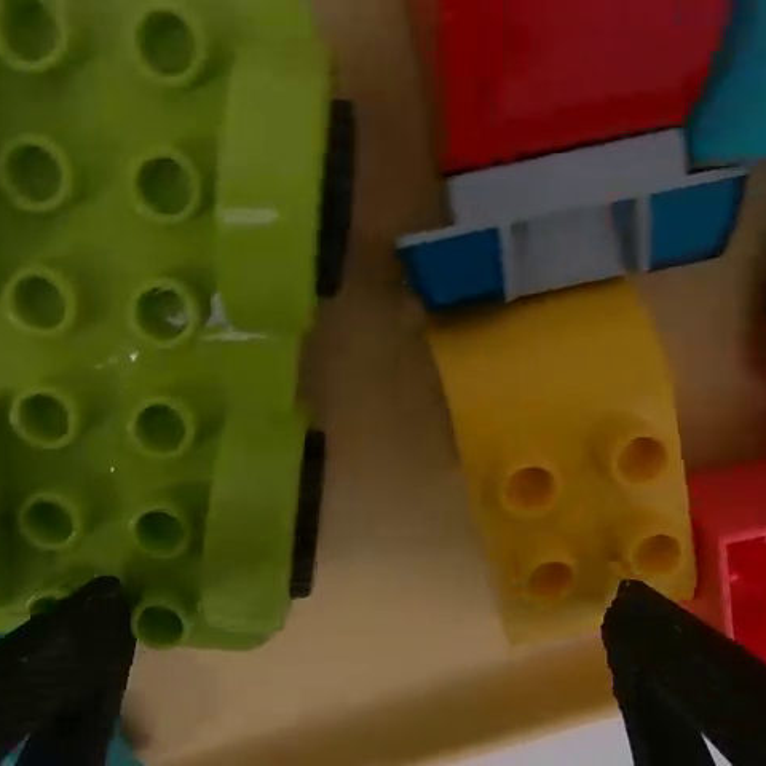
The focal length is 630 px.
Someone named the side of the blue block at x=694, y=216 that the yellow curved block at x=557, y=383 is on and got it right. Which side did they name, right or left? left
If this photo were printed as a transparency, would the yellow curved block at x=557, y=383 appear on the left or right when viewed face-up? right
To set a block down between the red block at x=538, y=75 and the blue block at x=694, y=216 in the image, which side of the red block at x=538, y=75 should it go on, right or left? right
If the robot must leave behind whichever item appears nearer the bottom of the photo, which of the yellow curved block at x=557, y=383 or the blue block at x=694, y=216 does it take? the blue block
